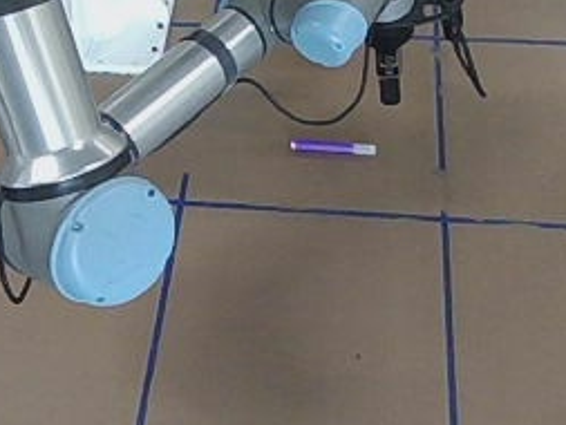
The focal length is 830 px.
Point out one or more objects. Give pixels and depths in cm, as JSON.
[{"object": "purple highlighter pen", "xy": [298, 144], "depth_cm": 131.5}]
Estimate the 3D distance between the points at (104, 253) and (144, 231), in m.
0.041
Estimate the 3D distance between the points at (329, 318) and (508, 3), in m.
0.747
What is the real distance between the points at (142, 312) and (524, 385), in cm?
52.6
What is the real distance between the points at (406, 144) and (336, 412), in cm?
47.2
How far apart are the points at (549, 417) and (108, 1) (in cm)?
95.9
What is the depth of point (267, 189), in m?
1.270
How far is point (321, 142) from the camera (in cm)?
131.9
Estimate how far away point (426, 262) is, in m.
1.194
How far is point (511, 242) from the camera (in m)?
1.216
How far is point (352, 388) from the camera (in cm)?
108.0
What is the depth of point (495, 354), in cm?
111.1
